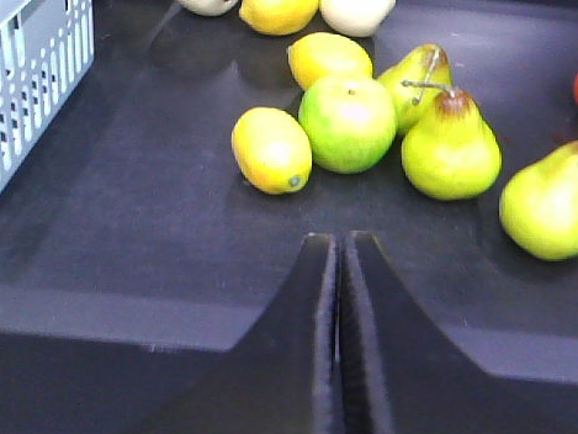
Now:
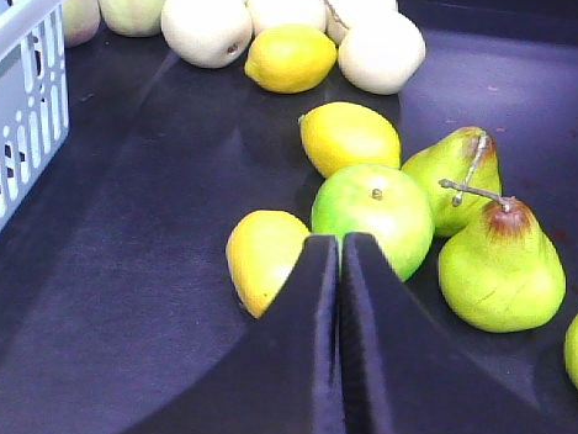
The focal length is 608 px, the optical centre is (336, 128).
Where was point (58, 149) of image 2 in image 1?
[86, 73]
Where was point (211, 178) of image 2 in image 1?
[214, 97]
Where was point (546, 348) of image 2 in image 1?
[487, 213]
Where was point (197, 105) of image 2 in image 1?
[199, 44]
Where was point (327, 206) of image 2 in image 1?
[311, 101]
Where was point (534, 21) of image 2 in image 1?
out of view
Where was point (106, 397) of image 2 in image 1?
[142, 238]
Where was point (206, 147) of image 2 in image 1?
[209, 75]
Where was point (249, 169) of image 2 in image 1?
[246, 91]
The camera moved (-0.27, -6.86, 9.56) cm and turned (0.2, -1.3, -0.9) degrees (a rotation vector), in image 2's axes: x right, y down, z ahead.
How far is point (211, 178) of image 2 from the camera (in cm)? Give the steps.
Same point in image 1: (214, 97)
Lens distortion: small
With the camera's turn undone = (214, 97) rotated by (-0.2, 1.3, 0.9) degrees = (229, 97)
Shift in y = 97 - 178 = -81 px
Pixels from centre = 97 - 128 = -31 px
Depth = (focal length × move down - pixels from centre × move ahead) / shift = (608 × (-6.86) - (-31) × 9.56) / (-81) = (-4170.88 - (-296.36)) / (-81) = -3874.52 / (-81) = 47.8 cm
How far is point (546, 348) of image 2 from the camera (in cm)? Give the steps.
Same point in image 1: (487, 213)
Lens distortion: small
With the camera's turn undone = (487, 213) rotated by (-0.2, 1.3, 0.9) degrees = (500, 218)
Shift in y = 218 - 348 = -130 px
Pixels from centre = 218 - 128 = 90 px
Depth = (focal length × move down - pixels from centre × move ahead) / shift = (608 × (-6.86) - 90 × 9.56) / (-130) = (-4170.88 - 860.4) / (-130) = -5031.28 / (-130) = 38.7 cm
